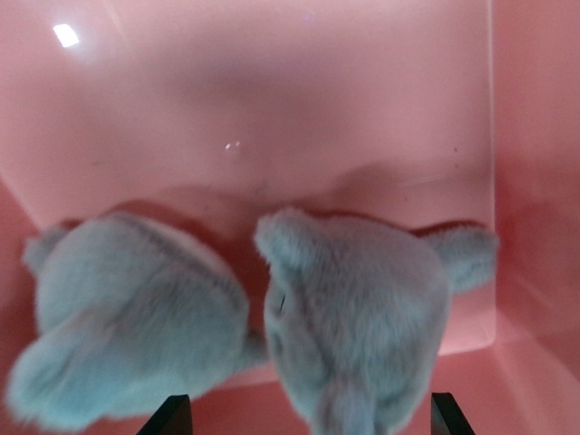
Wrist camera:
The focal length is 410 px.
**Question:** how far from the grey plush toy seen at 357,336 are the gripper tips right now
Roughly is fine.
**Answer:** 39 millimeters

